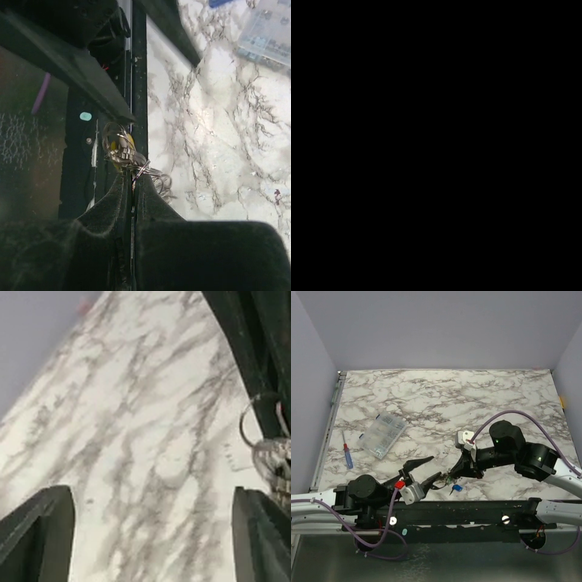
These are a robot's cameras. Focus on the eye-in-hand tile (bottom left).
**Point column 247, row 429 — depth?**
about 59.3 centimeters

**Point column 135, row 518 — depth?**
about 59.0 centimeters

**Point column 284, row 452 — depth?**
about 17.1 centimeters

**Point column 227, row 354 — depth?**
about 70.3 centimeters

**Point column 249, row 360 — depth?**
about 16.8 centimeters

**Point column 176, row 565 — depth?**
about 51.9 centimeters

